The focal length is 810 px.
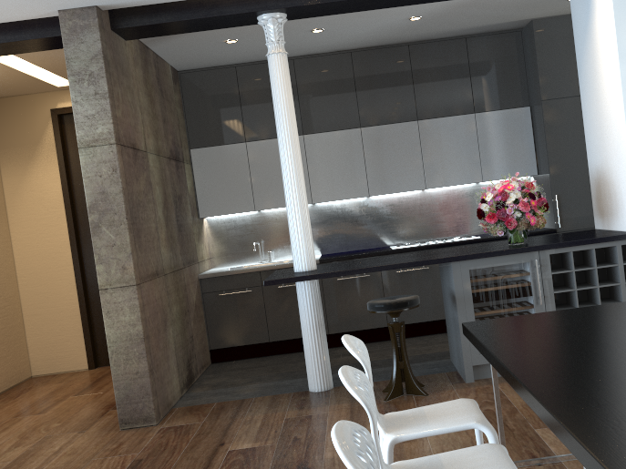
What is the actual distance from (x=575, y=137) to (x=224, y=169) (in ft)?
11.7

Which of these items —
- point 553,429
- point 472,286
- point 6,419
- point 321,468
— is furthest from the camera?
point 6,419

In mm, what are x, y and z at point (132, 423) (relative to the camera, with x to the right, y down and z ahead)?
(-1291, 1355, 5869)

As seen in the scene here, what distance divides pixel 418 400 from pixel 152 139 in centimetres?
317

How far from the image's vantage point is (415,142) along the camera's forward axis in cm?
838

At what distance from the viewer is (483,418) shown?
3248 mm

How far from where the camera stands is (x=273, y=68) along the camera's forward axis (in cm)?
617

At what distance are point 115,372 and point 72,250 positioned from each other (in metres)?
3.27

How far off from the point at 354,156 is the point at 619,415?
645 cm

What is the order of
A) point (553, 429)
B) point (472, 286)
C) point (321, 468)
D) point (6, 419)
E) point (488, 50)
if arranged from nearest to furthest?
point (553, 429) < point (321, 468) < point (472, 286) < point (6, 419) < point (488, 50)

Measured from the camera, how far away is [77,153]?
888 cm

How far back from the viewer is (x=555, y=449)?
4.09m

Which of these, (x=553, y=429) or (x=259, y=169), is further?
(x=259, y=169)

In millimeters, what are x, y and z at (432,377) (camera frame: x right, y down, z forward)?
(919, 1101, 6151)

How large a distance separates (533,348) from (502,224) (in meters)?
3.20

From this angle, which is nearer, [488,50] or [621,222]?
[621,222]

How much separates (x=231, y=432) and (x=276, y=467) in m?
0.97

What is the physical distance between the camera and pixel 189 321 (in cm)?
739

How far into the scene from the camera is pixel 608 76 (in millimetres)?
5896

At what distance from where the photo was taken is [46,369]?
8.87m

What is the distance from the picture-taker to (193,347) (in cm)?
743

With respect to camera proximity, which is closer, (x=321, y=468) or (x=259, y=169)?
(x=321, y=468)

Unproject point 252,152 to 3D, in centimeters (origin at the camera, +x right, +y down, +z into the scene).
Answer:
(-62, -85, 846)
